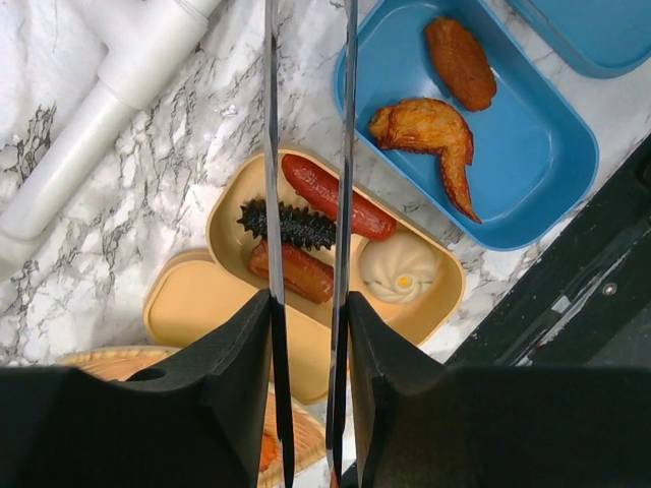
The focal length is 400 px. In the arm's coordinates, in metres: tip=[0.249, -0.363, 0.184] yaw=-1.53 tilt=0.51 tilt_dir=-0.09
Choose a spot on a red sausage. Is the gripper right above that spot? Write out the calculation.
Red sausage: pixel (312, 182)
Going straight down, the gripper lands at: (304, 203)
Error right in the picture ≈ 0.006 m
Error up in the picture ≈ 0.018 m
Picture right, in the arm's axes = (cos(yaw), sin(yaw)) = (cos(-1.53), sin(-1.53)) = (0.041, -0.999)
Picture up, in the arm's axes = (-sin(yaw), cos(yaw)) = (0.999, 0.041)
Move = error right * picture right + error up * picture up = 0.006 * (0.041, -0.999) + 0.018 * (0.999, 0.041) = (0.018, -0.005) m
Target = tip + move = (0.249, -0.363) + (0.018, -0.005) = (0.267, -0.368) m
Distance to move = sqrt(0.018^2 + (-0.005)^2) = 0.019 m
Lined up (within 0.02 m)? 0.019 < 0.02, so yes
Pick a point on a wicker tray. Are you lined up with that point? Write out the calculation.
Wicker tray: pixel (109, 363)
Going straight down, the gripper lands at: (304, 203)
Error right in the picture ≈ -0.158 m
Error up in the picture ≈ -0.127 m
Picture right, in the arm's axes = (cos(yaw), sin(yaw)) = (cos(-1.53), sin(-1.53)) = (0.041, -0.999)
Picture up, in the arm's axes = (-sin(yaw), cos(yaw)) = (0.999, 0.041)
Move = error right * picture right + error up * picture up = -0.158 * (0.041, -0.999) + (-0.127) * (0.999, 0.041) = (-0.133, 0.153) m
Target = tip + move = (0.249, -0.363) + (-0.133, 0.153) = (0.116, -0.210) m
Distance to move = sqrt((-0.133)^2 + 0.153^2) = 0.203 m
Lined up (within 0.02 m)? 0.203 >= 0.02, so no
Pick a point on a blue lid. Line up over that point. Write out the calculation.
Blue lid: pixel (602, 36)
Going straight down, the gripper lands at: (304, 203)
Error right in the picture ≈ 0.203 m
Error up in the picture ≈ 0.110 m
Picture right, in the arm's axes = (cos(yaw), sin(yaw)) = (cos(-1.53), sin(-1.53)) = (0.041, -0.999)
Picture up, in the arm's axes = (-sin(yaw), cos(yaw)) = (0.999, 0.041)
Move = error right * picture right + error up * picture up = 0.203 * (0.041, -0.999) + 0.110 * (0.999, 0.041) = (0.118, -0.198) m
Target = tip + move = (0.249, -0.363) + (0.118, -0.198) = (0.367, -0.561) m
Distance to move = sqrt(0.118^2 + (-0.198)^2) = 0.230 m
Lined up before the move (within 0.02 m)? 0.230 >= 0.02, so no
